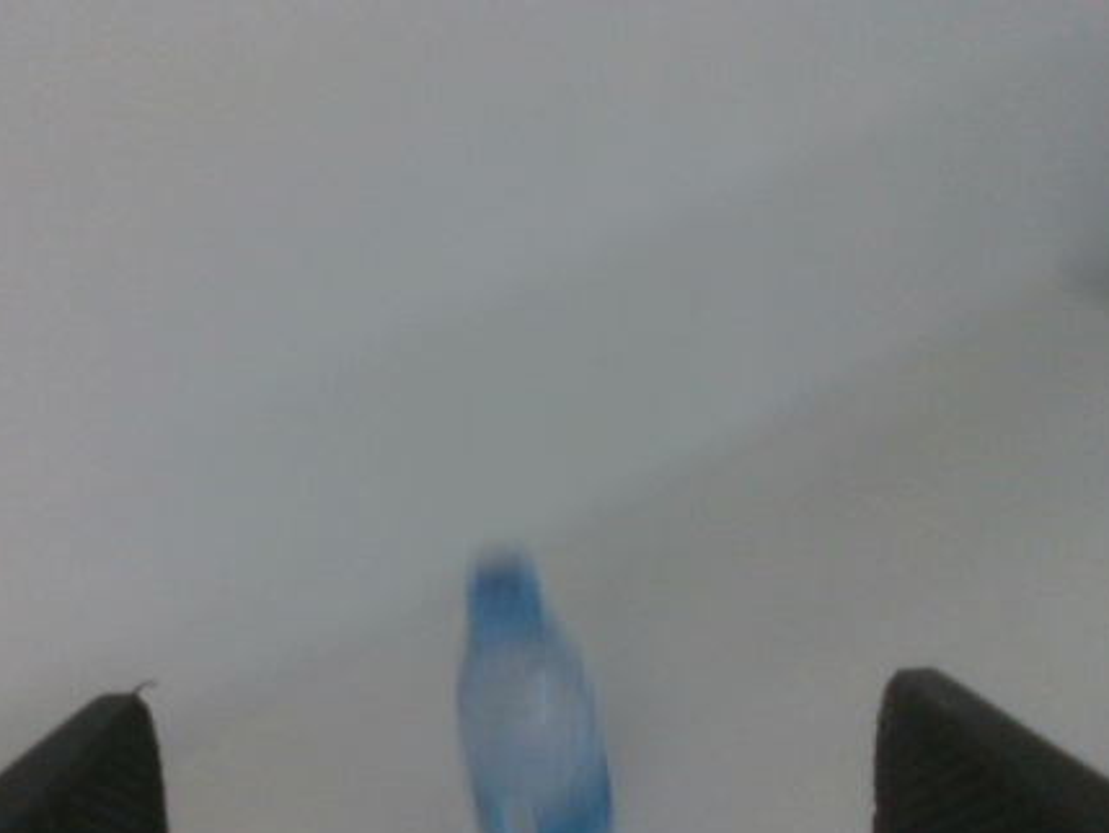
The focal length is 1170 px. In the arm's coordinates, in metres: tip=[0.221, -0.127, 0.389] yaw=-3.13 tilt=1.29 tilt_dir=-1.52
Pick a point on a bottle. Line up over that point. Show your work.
Bottle: at (531, 725)
Going straight down, the gripper lands: below the picture
Error right in the picture ≈ -0.023 m
Error up in the picture ≈ 0.253 m
Picture right, in the arm's axes = (cos(yaw), sin(yaw)) = (cos(-3.13), sin(-3.13)) = (-1.000, -0.012)
Picture up, in the arm's axes = (-sin(yaw), cos(yaw)) = (0.012, -1.000)
Move = error right · picture right + error up · picture up = -0.023 · (-1.000, -0.012) + 0.253 · (0.012, -1.000) = (0.026, -0.253) m
New position = tip + move = (0.221, -0.127) + (0.026, -0.253) = (0.247, -0.380) m
Distance to move = √(0.026² + (-0.253)²) = 0.254 m
Lined up before moving (within 0.02 m)? 0.254 ≥ 0.02, so no
